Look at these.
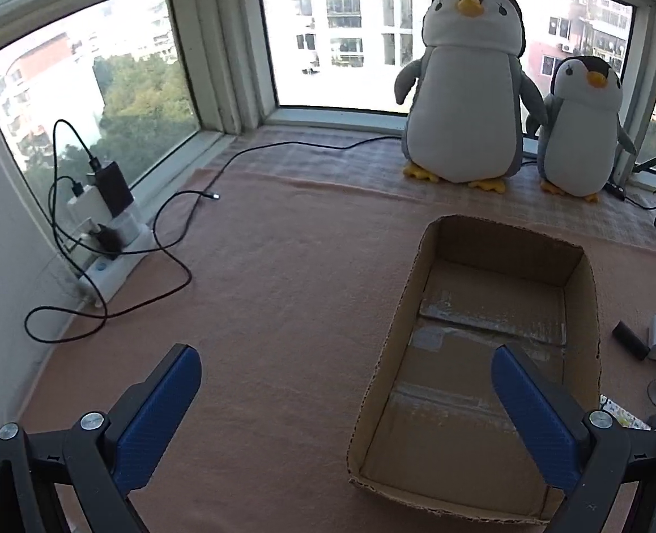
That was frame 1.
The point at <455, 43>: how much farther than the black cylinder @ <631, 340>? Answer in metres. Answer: 0.092 metres
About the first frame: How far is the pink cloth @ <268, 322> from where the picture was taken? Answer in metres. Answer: 0.346 metres
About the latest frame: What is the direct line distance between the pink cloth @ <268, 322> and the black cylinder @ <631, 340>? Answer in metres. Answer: 0.384 metres
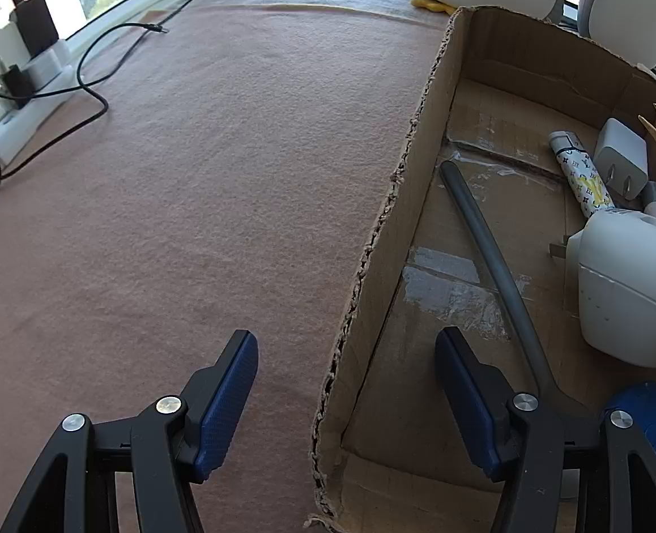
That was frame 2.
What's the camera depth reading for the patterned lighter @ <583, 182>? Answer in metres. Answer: 0.145 metres
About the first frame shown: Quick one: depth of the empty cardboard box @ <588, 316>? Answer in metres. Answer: 0.241 metres
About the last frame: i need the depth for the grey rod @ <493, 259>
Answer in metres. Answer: 0.140 metres
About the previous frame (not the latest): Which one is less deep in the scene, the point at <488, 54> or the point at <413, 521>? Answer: The point at <413, 521>
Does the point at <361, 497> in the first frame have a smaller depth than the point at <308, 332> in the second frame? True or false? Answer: False
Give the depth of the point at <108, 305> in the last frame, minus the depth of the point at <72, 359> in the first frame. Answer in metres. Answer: -0.177 metres
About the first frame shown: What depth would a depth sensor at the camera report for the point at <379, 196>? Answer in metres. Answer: 0.463 metres
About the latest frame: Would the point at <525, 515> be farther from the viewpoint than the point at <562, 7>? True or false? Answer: False
